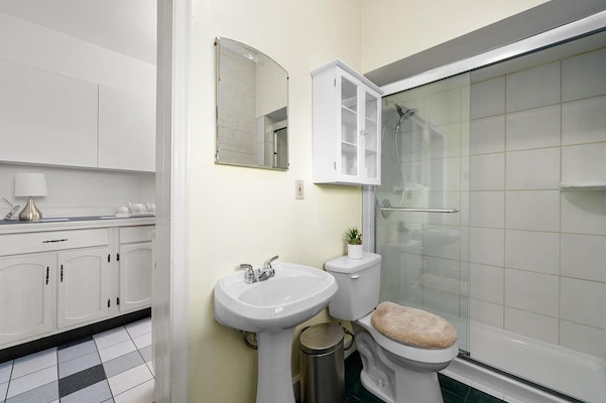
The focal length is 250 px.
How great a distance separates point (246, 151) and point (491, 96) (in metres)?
2.12

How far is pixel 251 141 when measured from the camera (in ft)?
3.97

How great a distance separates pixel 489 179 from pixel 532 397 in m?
1.47

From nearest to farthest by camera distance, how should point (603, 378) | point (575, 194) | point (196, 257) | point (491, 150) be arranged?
point (196, 257), point (603, 378), point (575, 194), point (491, 150)

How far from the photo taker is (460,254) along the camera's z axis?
1.65 m

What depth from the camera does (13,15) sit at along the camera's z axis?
2.12 m

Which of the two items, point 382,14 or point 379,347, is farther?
point 382,14

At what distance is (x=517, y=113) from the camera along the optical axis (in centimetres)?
191

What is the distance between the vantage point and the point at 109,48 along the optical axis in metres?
2.54

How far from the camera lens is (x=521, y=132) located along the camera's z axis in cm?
189

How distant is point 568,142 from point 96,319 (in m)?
3.85

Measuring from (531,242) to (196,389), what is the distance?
2.38 metres

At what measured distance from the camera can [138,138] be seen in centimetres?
256

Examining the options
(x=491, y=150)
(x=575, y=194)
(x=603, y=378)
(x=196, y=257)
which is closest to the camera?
(x=196, y=257)

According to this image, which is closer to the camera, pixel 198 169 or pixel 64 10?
pixel 198 169

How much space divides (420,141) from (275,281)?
4.67 ft

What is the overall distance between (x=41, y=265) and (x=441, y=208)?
2.88m

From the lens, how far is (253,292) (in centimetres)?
109

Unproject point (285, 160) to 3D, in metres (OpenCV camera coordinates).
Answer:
(-0.09, -0.22, 1.37)

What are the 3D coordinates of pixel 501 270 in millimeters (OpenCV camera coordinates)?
(1615, 560, 1971)

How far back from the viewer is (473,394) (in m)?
1.41

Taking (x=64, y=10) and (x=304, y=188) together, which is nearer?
(x=304, y=188)

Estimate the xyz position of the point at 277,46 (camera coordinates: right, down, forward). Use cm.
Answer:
(-13, -84, 136)
